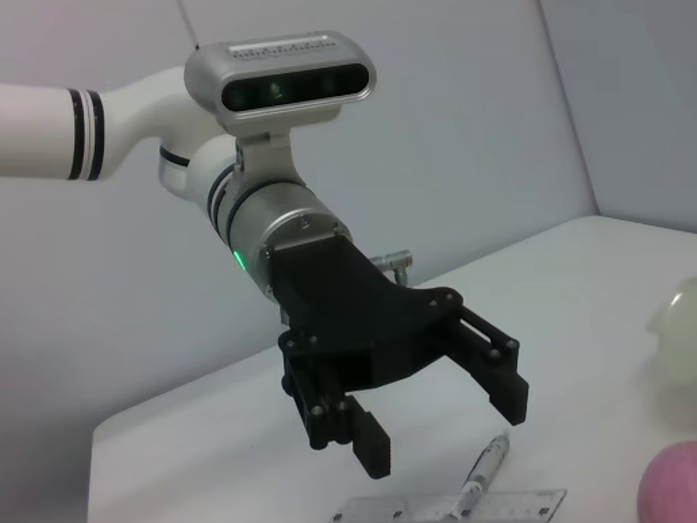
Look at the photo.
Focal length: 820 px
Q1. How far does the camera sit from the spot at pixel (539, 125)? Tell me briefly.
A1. Depth: 93.6 centimeters.

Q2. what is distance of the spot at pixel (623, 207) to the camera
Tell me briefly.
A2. 90.0 centimeters from the camera.

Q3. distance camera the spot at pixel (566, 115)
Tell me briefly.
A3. Somewhere near 93.8 centimeters.

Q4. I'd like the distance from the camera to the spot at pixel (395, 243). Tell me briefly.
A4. Depth: 93.8 centimeters.

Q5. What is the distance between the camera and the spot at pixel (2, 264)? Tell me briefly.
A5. 81.6 centimeters from the camera.

